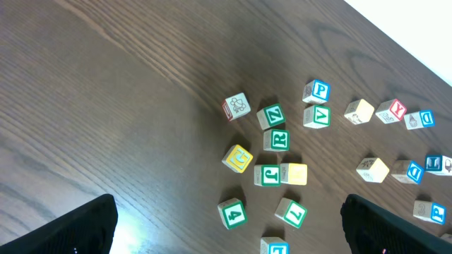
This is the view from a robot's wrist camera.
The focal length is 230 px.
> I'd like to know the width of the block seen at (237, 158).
0.034 meters.
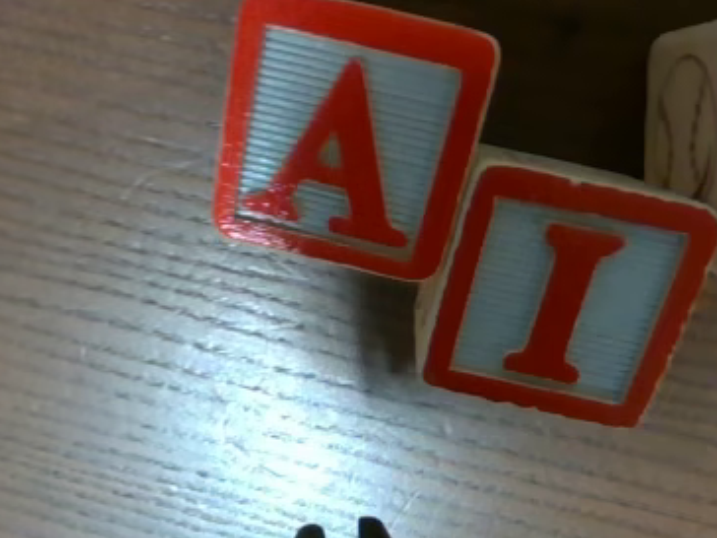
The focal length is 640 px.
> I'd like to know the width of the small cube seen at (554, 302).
0.029 meters.
